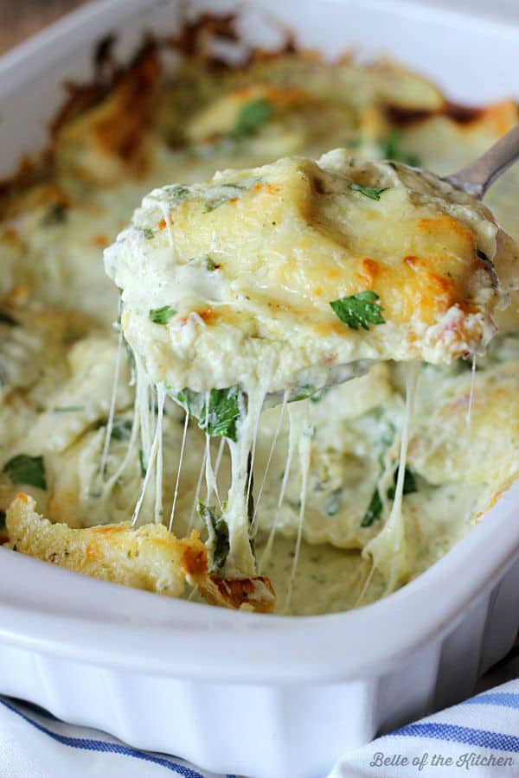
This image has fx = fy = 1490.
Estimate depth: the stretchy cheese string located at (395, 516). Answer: about 38.8 cm
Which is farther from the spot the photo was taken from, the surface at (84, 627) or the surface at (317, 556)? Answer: the surface at (317, 556)
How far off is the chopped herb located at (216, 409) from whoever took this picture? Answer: about 36.3 cm
